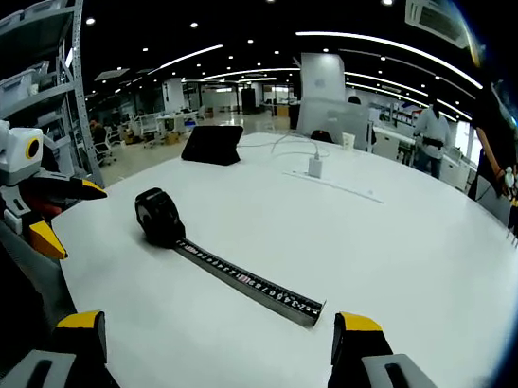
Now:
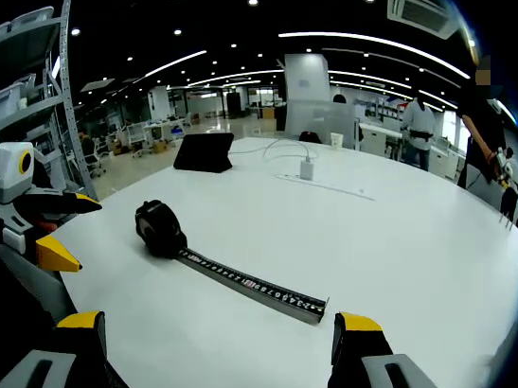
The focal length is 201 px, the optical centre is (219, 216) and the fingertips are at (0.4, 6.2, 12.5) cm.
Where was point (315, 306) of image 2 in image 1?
[310, 308]
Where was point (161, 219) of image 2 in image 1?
[159, 206]
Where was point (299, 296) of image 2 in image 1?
[295, 296]
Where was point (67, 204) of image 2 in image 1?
[73, 190]
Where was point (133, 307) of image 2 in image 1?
[126, 295]
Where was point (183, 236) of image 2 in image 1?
[181, 225]
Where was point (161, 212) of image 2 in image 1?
[160, 200]
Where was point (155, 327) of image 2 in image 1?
[146, 318]
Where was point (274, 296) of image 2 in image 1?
[268, 294]
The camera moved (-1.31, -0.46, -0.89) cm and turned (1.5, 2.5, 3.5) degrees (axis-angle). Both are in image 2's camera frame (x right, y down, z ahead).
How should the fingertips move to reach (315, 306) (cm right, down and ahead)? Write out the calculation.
Match in image 1: (310, 308)
Lens distortion: too large to triangulate
Estimated depth ≈ 19.7 cm
Right of the camera ≈ 11.1 cm
Down from the camera ≈ 10.5 cm
Offset = (right, down, depth) − fingertips = (11.1, 10.5, 19.7) − (0.4, 6.2, 12.5) = (10.7, 4.3, 7.2) cm
Between the fingers? no
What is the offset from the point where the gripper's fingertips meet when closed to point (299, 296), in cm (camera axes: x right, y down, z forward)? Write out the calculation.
Match in image 1: (295, 296)
Lens distortion: too large to triangulate
Estimated depth ≈ 21.5 cm
Right of the camera ≈ 9.6 cm
Down from the camera ≈ 9.7 cm
Offset = (right, down, depth) − fingertips = (9.6, 9.7, 21.5) − (0.4, 6.2, 12.5) = (9.2, 3.5, 9.0) cm
Between the fingers? no
